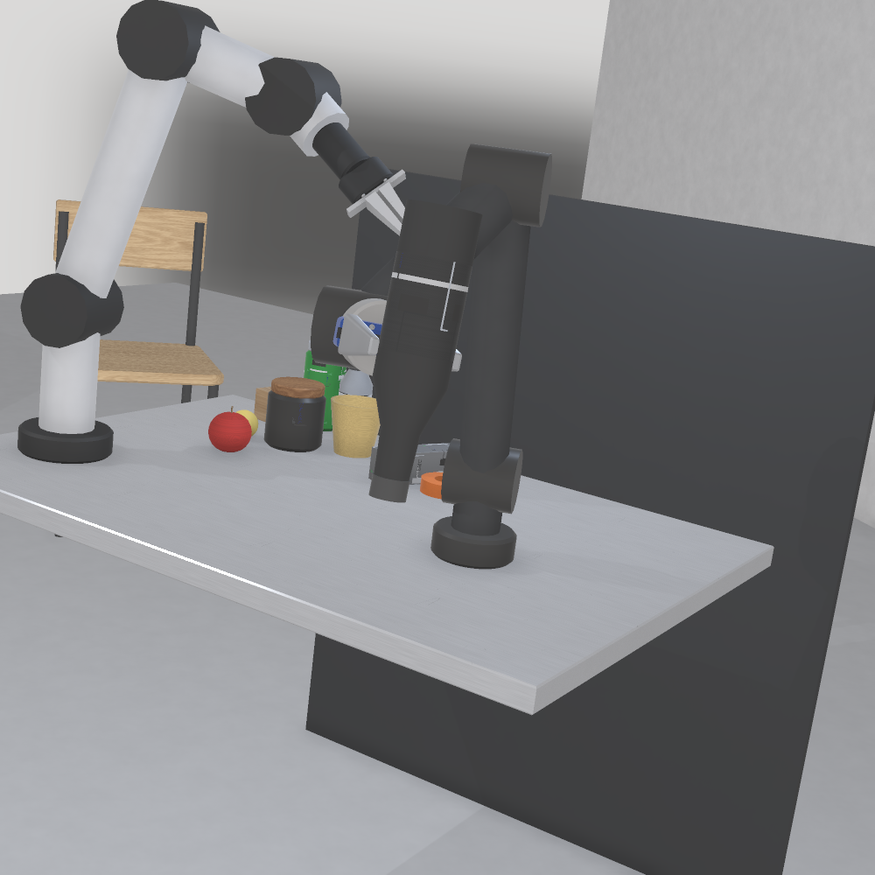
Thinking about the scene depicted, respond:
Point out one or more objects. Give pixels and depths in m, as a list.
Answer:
- bottle [419, 333]: 1.053 m
- cup [354, 425]: 2.015 m

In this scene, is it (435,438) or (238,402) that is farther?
(435,438)

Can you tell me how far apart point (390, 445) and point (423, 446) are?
2.894ft

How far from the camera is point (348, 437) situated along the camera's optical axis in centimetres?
202.3

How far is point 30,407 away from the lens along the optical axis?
498.8 centimetres

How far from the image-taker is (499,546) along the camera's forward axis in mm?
1619

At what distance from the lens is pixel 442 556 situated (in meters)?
1.630

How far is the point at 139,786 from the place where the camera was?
2492 mm

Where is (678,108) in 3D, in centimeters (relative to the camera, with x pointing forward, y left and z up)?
(607.4, -105.3, 143.6)

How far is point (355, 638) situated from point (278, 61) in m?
0.744

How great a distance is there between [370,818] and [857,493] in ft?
3.372

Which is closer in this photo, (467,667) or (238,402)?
(467,667)

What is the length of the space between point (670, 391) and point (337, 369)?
545mm

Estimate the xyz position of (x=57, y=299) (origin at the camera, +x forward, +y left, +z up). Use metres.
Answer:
(1.787, 0.489, 0.177)

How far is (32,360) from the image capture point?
5.736 metres

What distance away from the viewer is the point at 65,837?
230.1 centimetres

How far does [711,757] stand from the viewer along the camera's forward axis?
7.563 ft

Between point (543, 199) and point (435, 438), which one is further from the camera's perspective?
point (435, 438)
